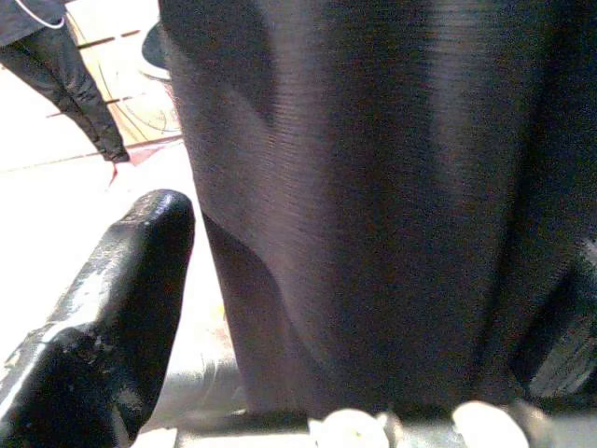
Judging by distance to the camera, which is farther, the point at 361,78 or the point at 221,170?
the point at 221,170

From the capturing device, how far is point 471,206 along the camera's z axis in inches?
2.53

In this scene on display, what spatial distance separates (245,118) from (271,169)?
11mm

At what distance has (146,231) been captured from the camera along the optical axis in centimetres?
7.1

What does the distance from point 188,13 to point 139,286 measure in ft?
0.16

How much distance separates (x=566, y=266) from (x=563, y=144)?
0.83 inches

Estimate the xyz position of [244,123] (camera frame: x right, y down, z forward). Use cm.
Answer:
(-1.1, -1.9, 7.4)

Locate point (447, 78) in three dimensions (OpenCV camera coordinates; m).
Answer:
(0.023, -0.021, 0.057)

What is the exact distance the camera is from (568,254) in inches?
2.47

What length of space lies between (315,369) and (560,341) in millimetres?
49

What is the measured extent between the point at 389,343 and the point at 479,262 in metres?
0.03

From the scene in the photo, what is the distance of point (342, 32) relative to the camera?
55 millimetres

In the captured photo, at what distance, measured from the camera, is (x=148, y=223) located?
2.86 inches

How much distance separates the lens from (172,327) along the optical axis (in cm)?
7.5

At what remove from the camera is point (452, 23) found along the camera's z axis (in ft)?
0.17

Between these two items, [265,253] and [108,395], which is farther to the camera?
[265,253]

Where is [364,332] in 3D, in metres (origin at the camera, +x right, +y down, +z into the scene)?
(0.013, 0.023, 0.076)

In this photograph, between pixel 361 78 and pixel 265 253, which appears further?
pixel 265 253

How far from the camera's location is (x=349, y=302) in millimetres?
75

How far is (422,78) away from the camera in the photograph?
58 millimetres

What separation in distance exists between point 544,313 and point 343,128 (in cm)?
5.1
